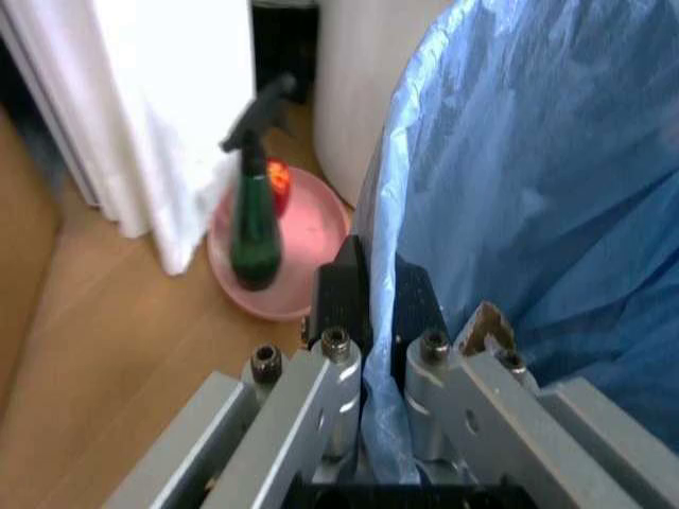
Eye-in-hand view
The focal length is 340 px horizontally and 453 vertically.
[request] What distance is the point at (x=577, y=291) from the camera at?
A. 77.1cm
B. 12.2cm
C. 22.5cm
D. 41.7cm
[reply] C. 22.5cm
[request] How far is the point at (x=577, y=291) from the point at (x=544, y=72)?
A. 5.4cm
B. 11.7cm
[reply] B. 11.7cm
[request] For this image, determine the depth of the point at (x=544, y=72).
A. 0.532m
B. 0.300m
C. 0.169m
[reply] C. 0.169m
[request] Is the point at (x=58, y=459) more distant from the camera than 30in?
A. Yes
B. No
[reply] B. No
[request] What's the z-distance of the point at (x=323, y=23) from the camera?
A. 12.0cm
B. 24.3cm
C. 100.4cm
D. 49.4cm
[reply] D. 49.4cm
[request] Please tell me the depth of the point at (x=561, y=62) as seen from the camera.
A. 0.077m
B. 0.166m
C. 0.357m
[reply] B. 0.166m
